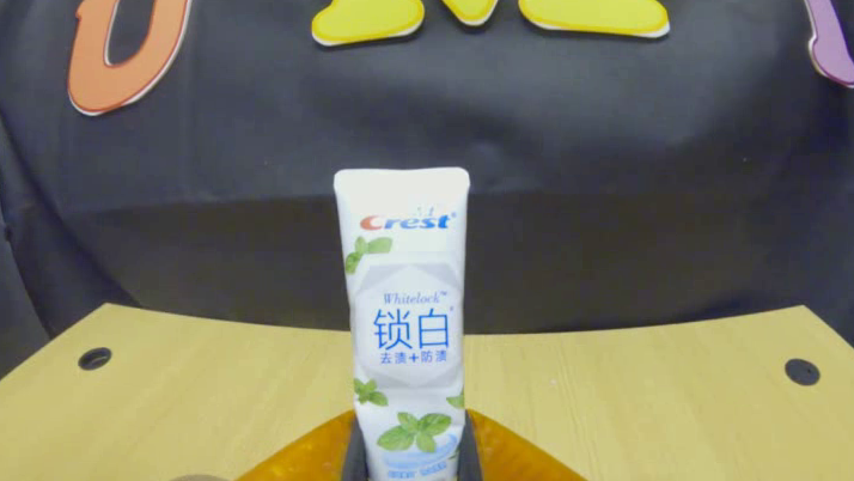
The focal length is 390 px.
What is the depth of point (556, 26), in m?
0.283
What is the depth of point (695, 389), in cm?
29.2
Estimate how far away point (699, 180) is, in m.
0.327
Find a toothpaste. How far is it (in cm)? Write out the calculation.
Position in the image: (408, 338)
Edges: (353, 359), (463, 359)
Size in pixels = 463 - 353 = 110 px
Actual size: about 3.3 cm
Distance from the camera = focal length * actual size / size in pixels = 390 * 3.3 / 110 = 11.7 cm
